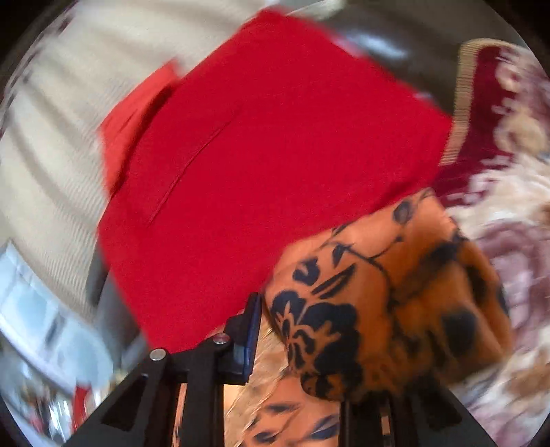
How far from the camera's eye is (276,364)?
0.176 m

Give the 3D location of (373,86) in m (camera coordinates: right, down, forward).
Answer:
(0.130, -0.215, 0.211)

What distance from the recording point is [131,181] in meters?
0.372

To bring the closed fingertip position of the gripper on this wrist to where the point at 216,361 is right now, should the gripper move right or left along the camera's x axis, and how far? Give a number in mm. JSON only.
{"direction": "left", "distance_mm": 25}

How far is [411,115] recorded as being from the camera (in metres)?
0.194

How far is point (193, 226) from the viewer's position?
1.028 ft

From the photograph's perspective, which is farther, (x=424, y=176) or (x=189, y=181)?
(x=189, y=181)

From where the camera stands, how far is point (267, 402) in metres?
0.147

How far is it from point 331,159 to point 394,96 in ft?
0.452

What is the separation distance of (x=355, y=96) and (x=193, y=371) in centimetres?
31.8

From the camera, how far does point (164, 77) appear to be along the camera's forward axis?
0.318 meters

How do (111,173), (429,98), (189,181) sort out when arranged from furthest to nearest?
(111,173)
(189,181)
(429,98)

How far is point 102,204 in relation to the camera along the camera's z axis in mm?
421

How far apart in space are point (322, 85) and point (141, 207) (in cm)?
39.9

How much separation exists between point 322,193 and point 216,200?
0.502ft

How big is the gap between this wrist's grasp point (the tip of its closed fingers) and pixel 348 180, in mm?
168

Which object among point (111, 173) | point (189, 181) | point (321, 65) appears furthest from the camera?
point (111, 173)

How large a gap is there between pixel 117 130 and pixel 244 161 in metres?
0.387

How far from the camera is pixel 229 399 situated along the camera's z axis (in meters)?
0.167

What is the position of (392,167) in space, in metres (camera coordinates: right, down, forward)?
(0.131, -0.085, 0.207)

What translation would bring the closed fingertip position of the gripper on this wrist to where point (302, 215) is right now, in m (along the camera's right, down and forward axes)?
(0.027, -0.069, 0.122)

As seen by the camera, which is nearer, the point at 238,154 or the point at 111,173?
the point at 238,154

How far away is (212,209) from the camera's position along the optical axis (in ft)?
0.979

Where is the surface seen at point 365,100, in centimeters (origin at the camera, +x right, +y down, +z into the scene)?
(11.4, -18.7, 21.6)

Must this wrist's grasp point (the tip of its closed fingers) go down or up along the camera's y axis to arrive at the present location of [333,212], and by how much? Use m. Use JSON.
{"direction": "up", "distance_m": 0.070}

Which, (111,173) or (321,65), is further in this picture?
(111,173)

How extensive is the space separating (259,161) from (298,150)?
5.5 cm
